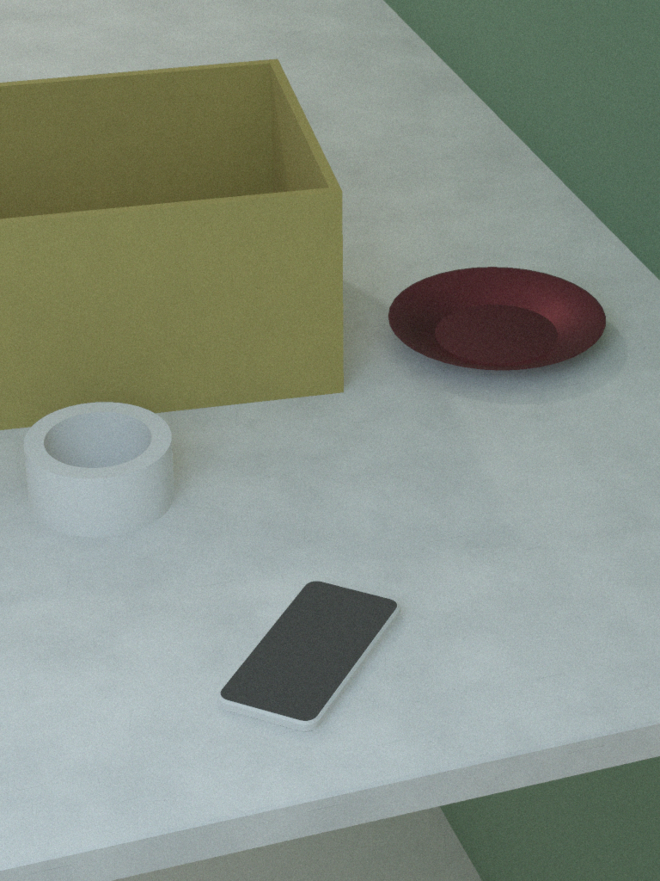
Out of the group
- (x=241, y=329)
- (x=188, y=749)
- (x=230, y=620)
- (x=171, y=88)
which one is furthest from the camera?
(x=171, y=88)

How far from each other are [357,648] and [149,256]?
1.203 ft

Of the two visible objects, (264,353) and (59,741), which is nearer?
(59,741)

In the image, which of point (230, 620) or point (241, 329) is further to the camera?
point (241, 329)

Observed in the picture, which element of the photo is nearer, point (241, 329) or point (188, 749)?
point (188, 749)

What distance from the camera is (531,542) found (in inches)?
63.84

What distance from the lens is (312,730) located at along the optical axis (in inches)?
56.84

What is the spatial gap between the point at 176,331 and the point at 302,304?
0.097 meters

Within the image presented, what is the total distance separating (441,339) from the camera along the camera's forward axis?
73.32 inches

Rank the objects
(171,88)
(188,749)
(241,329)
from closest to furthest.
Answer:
(188,749)
(241,329)
(171,88)

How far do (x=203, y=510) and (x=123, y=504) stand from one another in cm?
6.5

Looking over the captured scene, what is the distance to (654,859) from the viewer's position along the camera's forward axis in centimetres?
219.1

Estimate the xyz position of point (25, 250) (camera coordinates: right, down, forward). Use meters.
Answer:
(-0.219, -0.136, 1.685)

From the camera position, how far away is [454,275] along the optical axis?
75.83 inches

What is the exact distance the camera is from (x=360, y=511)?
1657 millimetres

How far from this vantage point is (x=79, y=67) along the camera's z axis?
236.0cm

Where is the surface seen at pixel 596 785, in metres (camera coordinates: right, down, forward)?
(0.262, 0.339, 2.304)

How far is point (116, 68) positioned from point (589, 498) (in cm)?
89.8

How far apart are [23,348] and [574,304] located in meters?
0.456

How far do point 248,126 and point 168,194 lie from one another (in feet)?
0.292

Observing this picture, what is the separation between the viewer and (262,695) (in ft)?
4.800

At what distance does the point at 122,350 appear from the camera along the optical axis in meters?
1.742

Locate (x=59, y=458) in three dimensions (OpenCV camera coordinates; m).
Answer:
(-0.194, 0.013, 1.685)
